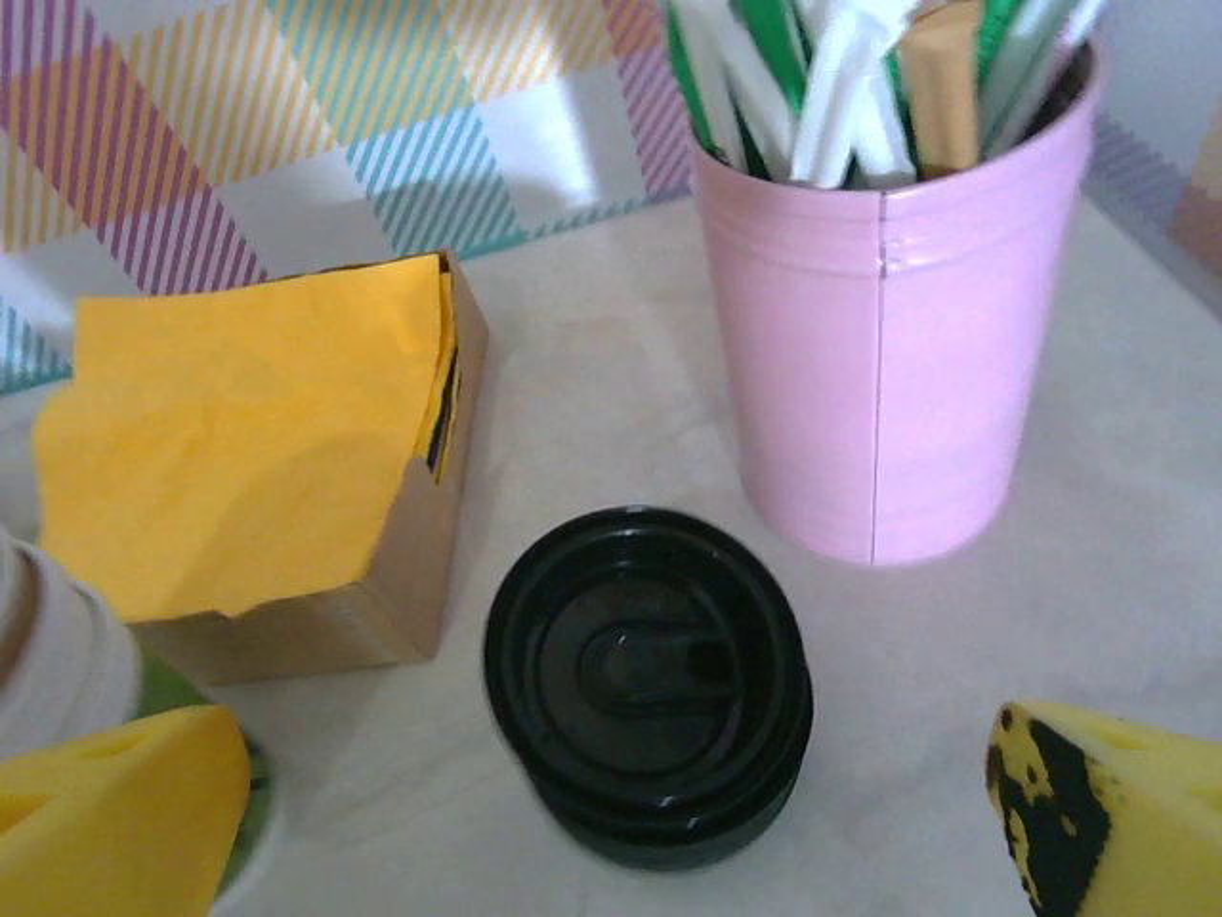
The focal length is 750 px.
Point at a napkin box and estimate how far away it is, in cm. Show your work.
Position in the image: (268, 478)
Opposite edges: (42, 508), (468, 451)
Size in the image = sqrt((468 - 42)^2 + (508 - 451)^2) = 430 px
True size ≈ 20.6 cm
Depth = focal length * true size / size in the image = 750 * 20.6 / 430 = 35.9 cm
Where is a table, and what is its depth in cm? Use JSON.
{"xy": [573, 402], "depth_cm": 37.5}
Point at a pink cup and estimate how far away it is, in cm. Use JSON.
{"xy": [900, 325], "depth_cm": 19.3}
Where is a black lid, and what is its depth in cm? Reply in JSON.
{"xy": [646, 673], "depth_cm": 22.7}
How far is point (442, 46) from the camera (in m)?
0.426
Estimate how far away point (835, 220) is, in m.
0.173
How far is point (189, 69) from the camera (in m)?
0.418
